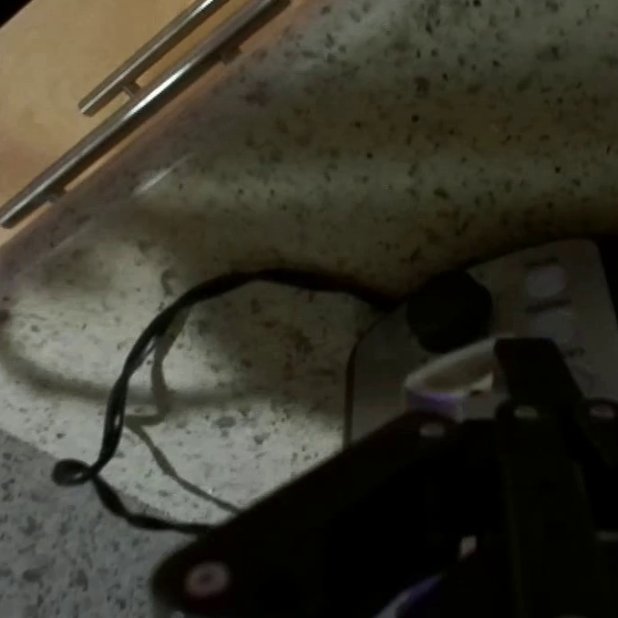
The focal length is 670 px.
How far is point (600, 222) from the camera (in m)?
0.248
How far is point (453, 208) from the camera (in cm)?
24.4
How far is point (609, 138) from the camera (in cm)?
22.5
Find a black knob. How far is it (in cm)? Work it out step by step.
Location: (450, 311)
Endpoints: (410, 328), (490, 293)
Apparent size = √((490 - 410)² + (328 - 293)²) = 87 px
Physical size ≈ 2.9 cm
Depth = focal length · physical size / apparent size = 670 · 2.9 / 87 = 22.3 cm
